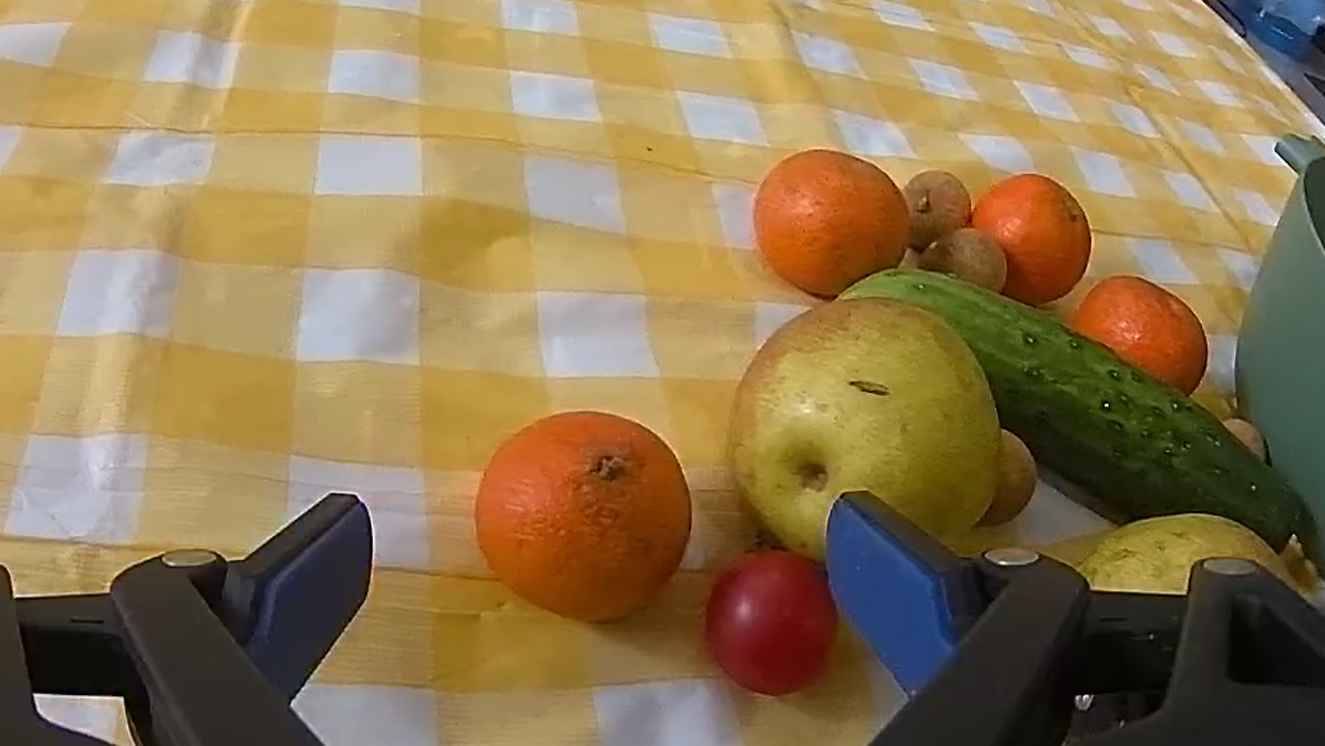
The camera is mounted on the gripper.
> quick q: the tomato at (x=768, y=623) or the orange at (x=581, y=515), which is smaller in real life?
tomato
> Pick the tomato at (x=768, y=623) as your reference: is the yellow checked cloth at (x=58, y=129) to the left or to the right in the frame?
left
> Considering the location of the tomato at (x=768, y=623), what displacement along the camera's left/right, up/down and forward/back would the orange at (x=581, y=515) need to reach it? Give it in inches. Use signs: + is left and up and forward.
[-1.5, -1.0, 0.1]
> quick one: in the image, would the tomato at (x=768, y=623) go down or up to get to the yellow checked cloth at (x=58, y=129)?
up
